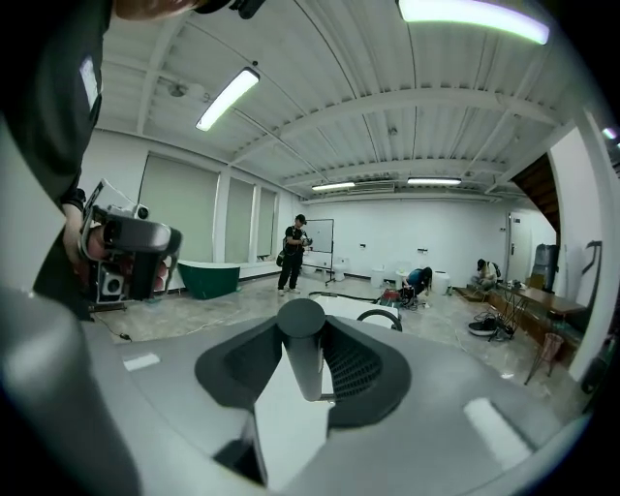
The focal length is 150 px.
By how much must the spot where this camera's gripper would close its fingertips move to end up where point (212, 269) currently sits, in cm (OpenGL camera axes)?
(-173.2, -39.6, -226.9)

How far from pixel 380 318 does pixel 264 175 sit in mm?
4115

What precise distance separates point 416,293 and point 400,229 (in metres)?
2.272

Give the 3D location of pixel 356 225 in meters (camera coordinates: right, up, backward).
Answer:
(1.614, 0.675, -4.803)

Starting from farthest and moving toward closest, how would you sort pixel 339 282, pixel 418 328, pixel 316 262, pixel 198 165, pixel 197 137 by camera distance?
1. pixel 316 262
2. pixel 339 282
3. pixel 198 165
4. pixel 197 137
5. pixel 418 328

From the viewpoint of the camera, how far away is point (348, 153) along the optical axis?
9.028 feet

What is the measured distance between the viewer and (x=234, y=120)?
5.879 ft

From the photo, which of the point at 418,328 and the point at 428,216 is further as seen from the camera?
the point at 428,216

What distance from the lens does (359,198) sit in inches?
172.30

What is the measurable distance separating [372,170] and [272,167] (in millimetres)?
2513

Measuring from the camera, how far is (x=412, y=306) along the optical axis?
7.880 ft

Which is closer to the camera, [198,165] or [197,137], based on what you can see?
[197,137]

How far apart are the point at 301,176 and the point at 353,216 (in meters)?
2.155

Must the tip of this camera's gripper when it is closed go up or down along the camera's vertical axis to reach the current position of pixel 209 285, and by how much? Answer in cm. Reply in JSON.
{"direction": "down", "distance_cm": 68.3}

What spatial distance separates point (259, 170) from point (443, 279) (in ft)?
18.380

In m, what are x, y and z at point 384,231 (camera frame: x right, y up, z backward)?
(2.395, 0.446, -4.322)

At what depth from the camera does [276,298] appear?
283.2cm

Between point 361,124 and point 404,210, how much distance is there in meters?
3.128

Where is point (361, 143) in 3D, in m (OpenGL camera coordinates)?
(1.008, 1.911, -2.354)

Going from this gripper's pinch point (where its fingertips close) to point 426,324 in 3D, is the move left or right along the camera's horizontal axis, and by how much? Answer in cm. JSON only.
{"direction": "right", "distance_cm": 186.3}

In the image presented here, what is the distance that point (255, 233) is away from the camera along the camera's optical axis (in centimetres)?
403.9

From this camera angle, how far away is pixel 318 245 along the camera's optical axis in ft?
14.208

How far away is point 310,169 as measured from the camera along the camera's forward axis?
11.969 ft

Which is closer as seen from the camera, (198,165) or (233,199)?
(198,165)

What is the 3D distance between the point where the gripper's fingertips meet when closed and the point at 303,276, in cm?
467.6

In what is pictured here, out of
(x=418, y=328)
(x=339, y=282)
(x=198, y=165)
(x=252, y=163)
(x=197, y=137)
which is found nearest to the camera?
(x=418, y=328)

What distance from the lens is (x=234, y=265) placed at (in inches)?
117.58
